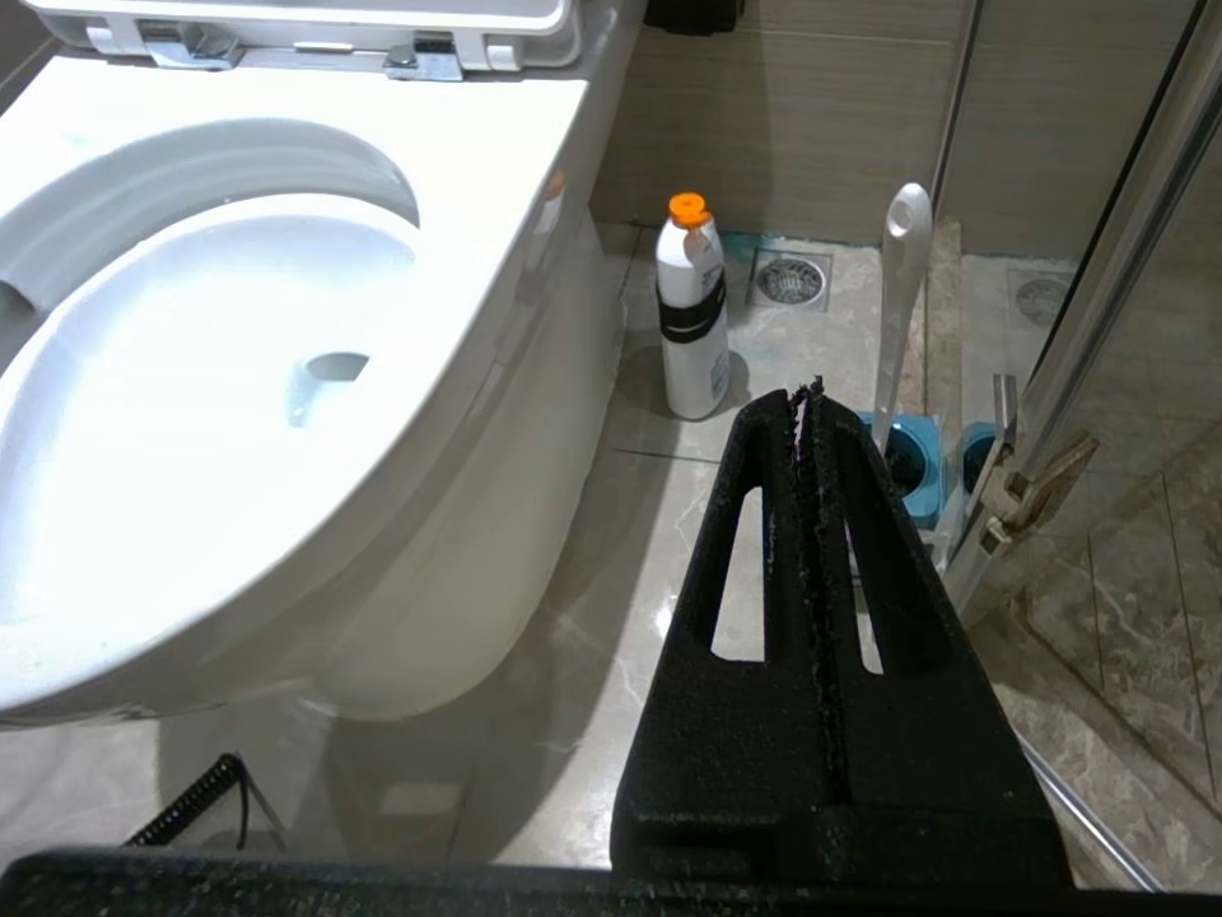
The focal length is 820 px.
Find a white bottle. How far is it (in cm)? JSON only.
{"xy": [690, 291], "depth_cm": 76.1}
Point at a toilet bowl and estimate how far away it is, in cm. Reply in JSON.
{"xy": [260, 316], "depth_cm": 65.0}
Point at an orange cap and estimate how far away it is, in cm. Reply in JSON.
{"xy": [690, 214], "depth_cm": 70.5}
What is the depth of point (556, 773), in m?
0.713
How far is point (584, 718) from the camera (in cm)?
73.8
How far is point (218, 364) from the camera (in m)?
0.634
